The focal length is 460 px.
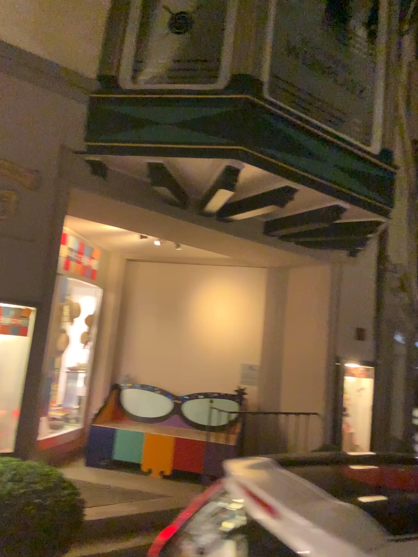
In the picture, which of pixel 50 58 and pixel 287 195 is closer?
pixel 50 58

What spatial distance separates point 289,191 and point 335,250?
135 centimetres

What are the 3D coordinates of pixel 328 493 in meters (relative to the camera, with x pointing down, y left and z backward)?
(0.61, -0.33, -1.27)

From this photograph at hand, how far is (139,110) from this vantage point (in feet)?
11.0

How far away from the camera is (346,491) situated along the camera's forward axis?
1.30 meters

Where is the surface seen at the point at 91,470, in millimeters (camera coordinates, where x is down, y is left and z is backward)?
(2010, 1187, -4711)

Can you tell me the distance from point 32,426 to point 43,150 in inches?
73.4

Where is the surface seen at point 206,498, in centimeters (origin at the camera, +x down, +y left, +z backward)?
(78, 0, -161)

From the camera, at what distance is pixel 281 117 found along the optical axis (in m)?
3.42

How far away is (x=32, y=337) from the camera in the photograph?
3064mm

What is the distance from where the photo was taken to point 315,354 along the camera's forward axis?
4.92m

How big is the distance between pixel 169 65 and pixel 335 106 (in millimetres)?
1621

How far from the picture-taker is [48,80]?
3.24m

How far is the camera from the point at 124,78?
3516 millimetres

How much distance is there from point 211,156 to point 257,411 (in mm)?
2856

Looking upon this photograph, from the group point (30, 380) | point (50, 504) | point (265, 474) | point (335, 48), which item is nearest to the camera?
point (265, 474)

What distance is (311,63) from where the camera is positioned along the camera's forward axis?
3811 mm

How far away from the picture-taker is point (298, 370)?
4980 millimetres

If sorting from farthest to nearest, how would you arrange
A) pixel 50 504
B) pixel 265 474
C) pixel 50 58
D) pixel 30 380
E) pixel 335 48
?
pixel 335 48, pixel 50 58, pixel 30 380, pixel 50 504, pixel 265 474

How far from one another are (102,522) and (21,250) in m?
2.29

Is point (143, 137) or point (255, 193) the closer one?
point (143, 137)

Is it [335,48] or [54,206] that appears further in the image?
[335,48]

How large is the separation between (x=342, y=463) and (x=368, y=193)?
2.86 metres
